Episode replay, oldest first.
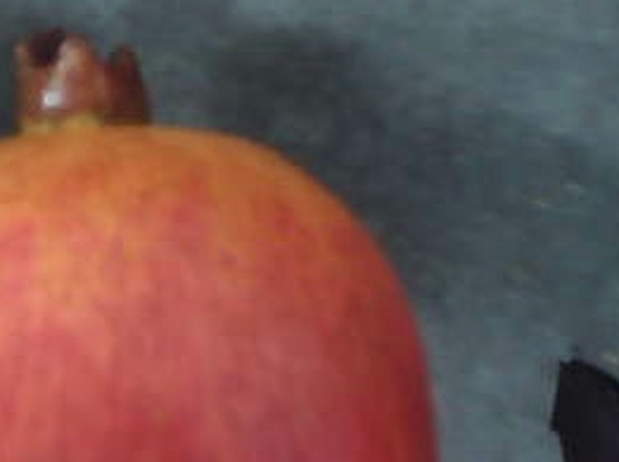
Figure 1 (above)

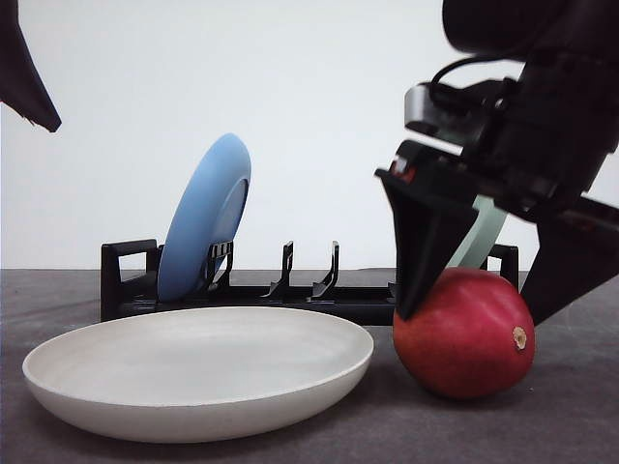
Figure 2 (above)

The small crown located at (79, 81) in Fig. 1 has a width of 1.4 centimetres.
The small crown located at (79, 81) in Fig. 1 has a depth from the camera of 11.9 centimetres.
